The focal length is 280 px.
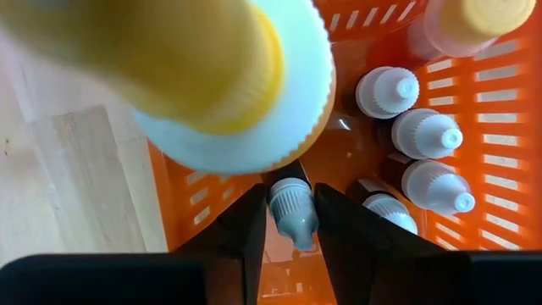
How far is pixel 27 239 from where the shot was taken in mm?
147

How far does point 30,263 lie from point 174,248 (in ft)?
0.155

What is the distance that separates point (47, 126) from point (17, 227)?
59 millimetres

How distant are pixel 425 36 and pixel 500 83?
1.26 inches

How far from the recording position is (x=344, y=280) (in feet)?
0.254

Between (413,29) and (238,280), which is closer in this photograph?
(238,280)

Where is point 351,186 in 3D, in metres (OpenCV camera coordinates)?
(0.038, 0.017, 0.130)

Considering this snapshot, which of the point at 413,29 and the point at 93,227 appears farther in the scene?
the point at 93,227

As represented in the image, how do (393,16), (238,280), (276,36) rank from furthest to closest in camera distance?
(393,16) → (238,280) → (276,36)

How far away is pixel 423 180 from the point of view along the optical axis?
0.299ft

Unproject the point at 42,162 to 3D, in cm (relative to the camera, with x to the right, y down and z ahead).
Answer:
(-11.7, 0.6, 14.1)

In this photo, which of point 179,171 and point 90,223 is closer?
point 179,171

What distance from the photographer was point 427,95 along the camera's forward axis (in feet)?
0.374

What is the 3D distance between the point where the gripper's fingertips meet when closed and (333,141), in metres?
0.035

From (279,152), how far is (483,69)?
0.296 feet

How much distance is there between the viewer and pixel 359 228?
0.069 meters

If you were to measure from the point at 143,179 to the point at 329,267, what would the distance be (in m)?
0.099

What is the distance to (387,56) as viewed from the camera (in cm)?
10.6

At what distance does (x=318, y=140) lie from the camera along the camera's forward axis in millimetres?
129

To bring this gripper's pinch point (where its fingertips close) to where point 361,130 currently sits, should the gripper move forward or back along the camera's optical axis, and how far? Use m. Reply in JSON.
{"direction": "forward", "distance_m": 0.018}

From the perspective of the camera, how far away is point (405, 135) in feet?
0.304

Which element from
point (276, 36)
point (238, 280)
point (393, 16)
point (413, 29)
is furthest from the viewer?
point (393, 16)

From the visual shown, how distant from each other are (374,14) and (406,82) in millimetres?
39

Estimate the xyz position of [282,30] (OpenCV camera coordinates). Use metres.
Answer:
(0.001, -0.014, 0.032)

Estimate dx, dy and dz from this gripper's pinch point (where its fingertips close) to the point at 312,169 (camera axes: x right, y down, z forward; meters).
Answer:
(0.010, -0.010, 0.022)

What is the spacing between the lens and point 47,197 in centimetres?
14.3

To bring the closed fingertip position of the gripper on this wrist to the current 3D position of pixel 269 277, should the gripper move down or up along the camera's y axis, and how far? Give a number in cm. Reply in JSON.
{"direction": "down", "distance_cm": 4.6}
